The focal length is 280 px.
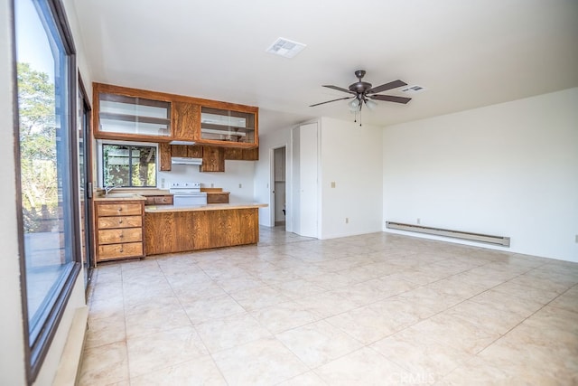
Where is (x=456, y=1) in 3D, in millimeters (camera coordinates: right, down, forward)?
(1299, -1484, 2168)

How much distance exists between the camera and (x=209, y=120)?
4.69 metres

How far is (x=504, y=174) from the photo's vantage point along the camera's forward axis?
4777 mm

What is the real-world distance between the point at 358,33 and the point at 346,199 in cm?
399

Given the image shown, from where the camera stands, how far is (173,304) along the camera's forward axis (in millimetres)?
2631

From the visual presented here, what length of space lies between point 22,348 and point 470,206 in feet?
19.8

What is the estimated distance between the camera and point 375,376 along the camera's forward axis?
1.65m

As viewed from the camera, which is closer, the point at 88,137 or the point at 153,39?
the point at 153,39

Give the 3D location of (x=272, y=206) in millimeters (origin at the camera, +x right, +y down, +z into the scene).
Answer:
(-449, 364, 7508)

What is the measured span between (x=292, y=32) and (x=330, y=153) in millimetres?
3501

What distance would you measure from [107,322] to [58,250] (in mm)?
834

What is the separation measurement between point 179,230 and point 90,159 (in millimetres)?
1580

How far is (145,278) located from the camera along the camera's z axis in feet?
10.9

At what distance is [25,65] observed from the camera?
121 centimetres

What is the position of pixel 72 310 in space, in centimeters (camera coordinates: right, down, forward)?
(-144, 78, 186)

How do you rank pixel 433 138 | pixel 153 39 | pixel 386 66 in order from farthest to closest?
pixel 433 138
pixel 386 66
pixel 153 39

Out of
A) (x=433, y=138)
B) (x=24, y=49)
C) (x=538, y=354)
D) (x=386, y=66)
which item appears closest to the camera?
(x=24, y=49)

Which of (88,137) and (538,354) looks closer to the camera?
(538,354)

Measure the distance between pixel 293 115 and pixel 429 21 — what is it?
3.38 metres

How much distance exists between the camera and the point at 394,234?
6.36 metres

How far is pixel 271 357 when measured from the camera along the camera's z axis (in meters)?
1.83

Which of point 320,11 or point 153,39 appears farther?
point 153,39

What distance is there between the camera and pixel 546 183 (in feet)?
14.3
